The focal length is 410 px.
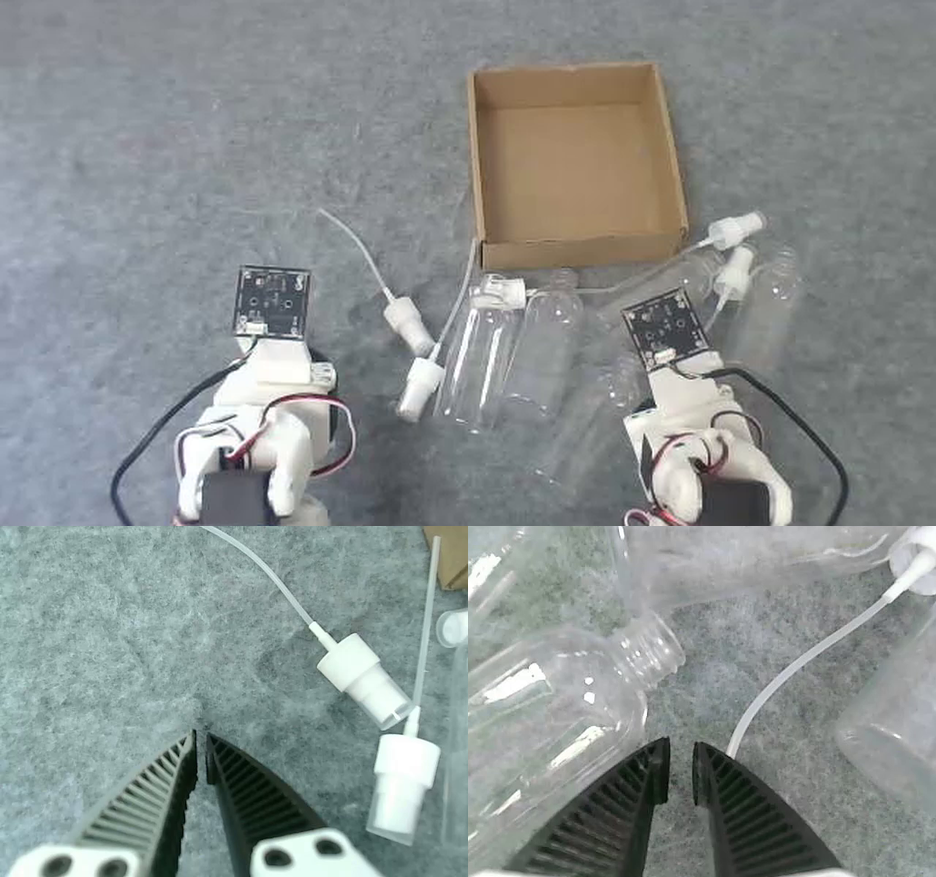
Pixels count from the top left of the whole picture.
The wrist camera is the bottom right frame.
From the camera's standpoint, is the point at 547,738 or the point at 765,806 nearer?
the point at 765,806

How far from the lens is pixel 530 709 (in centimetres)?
13.2

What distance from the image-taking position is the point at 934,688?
15.5 cm

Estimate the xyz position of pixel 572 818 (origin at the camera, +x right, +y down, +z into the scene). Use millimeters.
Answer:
(-29, 27, 96)

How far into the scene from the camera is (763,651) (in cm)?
14.5

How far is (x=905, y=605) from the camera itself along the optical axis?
154 mm

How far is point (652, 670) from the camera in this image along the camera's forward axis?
0.139 metres

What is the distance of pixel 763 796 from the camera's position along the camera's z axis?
4.11 inches

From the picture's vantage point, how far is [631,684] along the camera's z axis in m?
0.137

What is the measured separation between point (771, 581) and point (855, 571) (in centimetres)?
3.4

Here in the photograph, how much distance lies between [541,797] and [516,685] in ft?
0.118

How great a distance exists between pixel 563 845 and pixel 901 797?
0.122m

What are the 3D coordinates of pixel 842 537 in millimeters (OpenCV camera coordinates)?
(53, -62, 151)

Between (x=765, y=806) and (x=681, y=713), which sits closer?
(x=765, y=806)

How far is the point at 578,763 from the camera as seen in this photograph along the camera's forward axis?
134 mm
